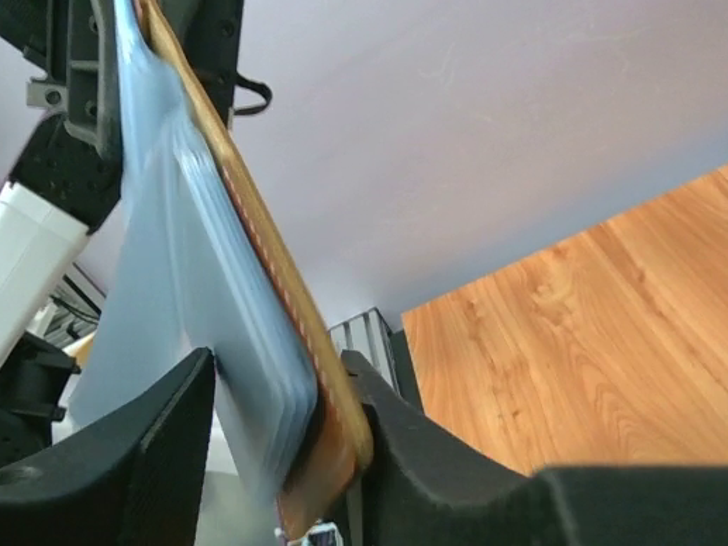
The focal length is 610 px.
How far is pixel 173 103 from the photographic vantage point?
14.5cm

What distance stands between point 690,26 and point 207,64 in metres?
0.616

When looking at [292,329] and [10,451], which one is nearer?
[292,329]

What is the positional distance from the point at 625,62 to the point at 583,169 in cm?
12.2

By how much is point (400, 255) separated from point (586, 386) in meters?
0.284

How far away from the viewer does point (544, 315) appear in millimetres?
674

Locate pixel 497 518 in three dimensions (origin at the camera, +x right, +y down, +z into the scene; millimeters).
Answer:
(10, 18, 44)

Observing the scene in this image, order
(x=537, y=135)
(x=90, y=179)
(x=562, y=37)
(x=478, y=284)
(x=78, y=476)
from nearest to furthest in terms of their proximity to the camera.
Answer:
(x=78, y=476) < (x=90, y=179) < (x=562, y=37) < (x=537, y=135) < (x=478, y=284)

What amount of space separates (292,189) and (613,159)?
376mm

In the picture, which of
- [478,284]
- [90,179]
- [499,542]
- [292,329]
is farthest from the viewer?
[478,284]

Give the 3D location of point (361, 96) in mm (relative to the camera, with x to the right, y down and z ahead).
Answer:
(-5, -192, 665)

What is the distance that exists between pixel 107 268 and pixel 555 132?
0.560 meters

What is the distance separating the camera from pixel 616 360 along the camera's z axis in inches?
23.24

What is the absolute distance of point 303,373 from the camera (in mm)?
116

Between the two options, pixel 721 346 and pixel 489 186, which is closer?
pixel 721 346

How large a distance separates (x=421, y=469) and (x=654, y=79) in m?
0.724

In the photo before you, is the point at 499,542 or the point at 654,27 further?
the point at 654,27

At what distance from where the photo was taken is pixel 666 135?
0.730m

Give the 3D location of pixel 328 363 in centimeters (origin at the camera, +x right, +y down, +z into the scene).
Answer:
(-0.7, 1.7, 11.4)

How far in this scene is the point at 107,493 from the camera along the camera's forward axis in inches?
2.63

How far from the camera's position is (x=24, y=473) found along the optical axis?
71 mm

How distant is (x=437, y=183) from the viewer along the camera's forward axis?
731 mm

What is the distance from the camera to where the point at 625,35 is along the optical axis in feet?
2.179
